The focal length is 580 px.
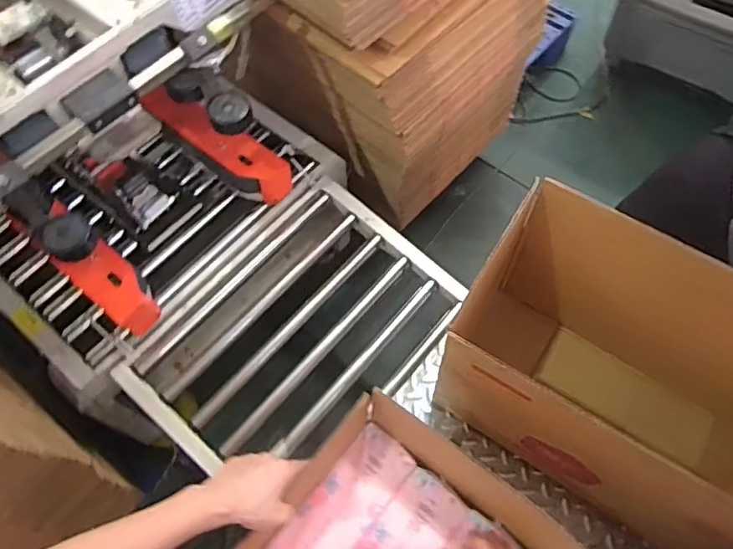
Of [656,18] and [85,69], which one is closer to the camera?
[85,69]

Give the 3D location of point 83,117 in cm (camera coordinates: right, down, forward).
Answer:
(-43.0, -23.8, 87.5)

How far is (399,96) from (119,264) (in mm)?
609

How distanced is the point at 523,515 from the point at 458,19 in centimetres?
86.5

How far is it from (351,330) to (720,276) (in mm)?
630

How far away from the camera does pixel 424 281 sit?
45.96 inches

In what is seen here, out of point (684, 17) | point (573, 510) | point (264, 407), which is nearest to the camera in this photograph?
point (573, 510)

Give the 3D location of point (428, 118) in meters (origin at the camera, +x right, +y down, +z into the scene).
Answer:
(0.132, -0.330, 1.219)

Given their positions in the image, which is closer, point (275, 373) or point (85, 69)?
point (85, 69)

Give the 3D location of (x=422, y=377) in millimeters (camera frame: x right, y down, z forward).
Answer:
(107, 194, 1091)

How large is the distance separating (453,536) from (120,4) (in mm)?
916

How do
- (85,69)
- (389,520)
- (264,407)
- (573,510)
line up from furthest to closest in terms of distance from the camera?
1. (264,407)
2. (573,510)
3. (85,69)
4. (389,520)

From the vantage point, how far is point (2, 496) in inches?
34.57

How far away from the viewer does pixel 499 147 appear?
6.033ft

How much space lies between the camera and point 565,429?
825mm

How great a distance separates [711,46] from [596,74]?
14.71 inches

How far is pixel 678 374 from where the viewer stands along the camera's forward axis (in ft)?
3.076

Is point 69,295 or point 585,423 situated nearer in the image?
point 585,423

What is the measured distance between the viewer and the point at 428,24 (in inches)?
41.32

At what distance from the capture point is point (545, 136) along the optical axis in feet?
6.253

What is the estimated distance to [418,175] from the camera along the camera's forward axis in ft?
4.661

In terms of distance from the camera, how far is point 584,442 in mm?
807

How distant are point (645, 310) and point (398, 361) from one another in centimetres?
44.2
